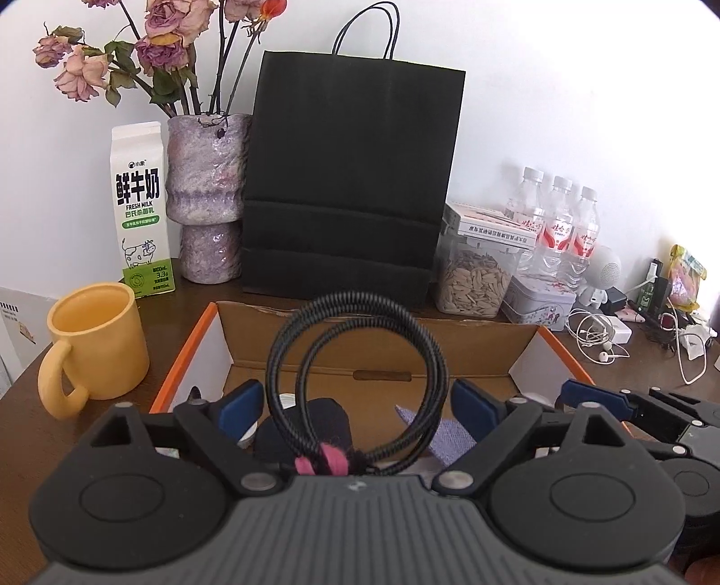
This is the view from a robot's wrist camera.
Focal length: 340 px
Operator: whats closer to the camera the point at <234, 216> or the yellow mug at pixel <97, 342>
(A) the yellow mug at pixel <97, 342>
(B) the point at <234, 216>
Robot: (A) the yellow mug at pixel <97, 342>
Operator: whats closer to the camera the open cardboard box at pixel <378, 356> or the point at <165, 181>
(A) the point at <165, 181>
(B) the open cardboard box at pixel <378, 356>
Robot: (B) the open cardboard box at pixel <378, 356>
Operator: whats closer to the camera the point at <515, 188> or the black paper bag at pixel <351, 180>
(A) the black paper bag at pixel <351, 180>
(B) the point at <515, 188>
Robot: (A) the black paper bag at pixel <351, 180>
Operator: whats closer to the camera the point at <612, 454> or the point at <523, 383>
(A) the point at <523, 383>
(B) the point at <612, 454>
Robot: (B) the point at <612, 454>
